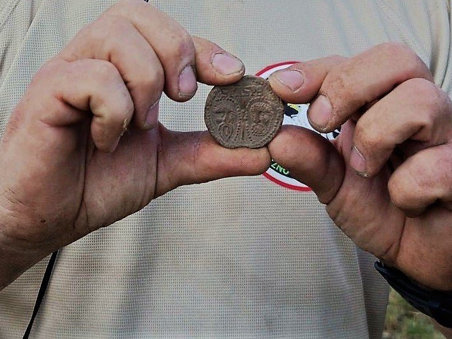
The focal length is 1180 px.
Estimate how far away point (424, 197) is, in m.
0.553
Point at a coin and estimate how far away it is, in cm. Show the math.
Location: (243, 113)
Edge pixels: (205, 119), (283, 107)
Size in the image = √((283 − 205)² + (119 − 107)²) = 79 px
Real size ≈ 3.8 cm
Depth = focal length × real size ÷ size in the image = 1180 × 3.8 ÷ 79 = 56.8 cm
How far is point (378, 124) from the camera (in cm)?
54.4
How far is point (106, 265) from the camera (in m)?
0.651
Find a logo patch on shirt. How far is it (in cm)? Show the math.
Location: (289, 119)
Edge pixels: (287, 61), (292, 189)
Size in the image = √((292 − 287)² + (189 − 61)²) = 128 px
Real size ≈ 7.3 cm
Depth = focal length × real size ÷ size in the image = 1180 × 7.3 ÷ 128 = 67.3 cm
